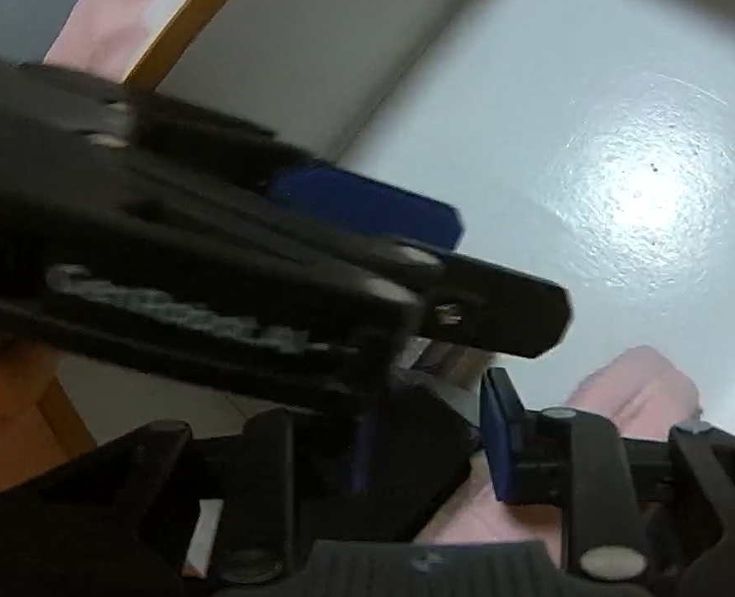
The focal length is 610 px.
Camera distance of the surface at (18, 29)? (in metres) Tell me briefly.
From the lens, the surface at (18, 29) is about 1.064 m away.
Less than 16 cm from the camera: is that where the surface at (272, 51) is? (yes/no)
no
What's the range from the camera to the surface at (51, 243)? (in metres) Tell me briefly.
From the viewpoint of this photo, the surface at (51, 243) is 0.080 m away.
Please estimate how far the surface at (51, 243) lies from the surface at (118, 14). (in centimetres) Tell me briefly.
The estimated distance from the surface at (118, 14) to the surface at (51, 243) is 28.7 cm.
